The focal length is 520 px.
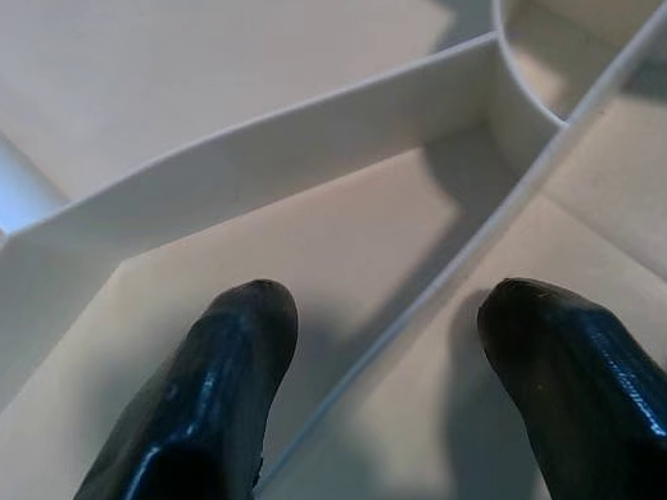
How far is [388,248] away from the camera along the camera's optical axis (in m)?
0.129

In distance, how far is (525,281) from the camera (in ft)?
0.277

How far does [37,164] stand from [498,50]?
137 mm

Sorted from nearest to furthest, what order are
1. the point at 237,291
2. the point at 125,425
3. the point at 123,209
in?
the point at 125,425, the point at 237,291, the point at 123,209

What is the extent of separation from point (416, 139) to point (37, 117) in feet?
0.404

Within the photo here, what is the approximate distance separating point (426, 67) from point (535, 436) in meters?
0.070

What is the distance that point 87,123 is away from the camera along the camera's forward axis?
0.521ft

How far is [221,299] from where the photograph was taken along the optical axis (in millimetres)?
89

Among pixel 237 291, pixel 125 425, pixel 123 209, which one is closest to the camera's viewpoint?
pixel 125 425

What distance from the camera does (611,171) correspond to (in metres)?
0.112

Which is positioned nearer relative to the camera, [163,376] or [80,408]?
[163,376]

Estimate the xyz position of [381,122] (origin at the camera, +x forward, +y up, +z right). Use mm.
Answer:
(119, 29, 11)

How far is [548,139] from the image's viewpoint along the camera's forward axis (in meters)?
0.099

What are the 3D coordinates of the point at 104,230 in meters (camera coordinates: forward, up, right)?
(0.141, 0.005, -0.061)

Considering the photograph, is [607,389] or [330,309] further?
[330,309]

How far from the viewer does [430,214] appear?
0.420 ft

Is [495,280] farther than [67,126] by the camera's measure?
No

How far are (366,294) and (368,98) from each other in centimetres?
4.7

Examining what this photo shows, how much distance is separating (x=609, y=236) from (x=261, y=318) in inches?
3.13

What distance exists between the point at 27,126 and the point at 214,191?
3.28 inches

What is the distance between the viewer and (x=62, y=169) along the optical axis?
6.09 inches

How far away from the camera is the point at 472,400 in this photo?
10.9 cm

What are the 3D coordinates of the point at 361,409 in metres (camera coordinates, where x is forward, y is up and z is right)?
(0.108, -0.033, 0.006)
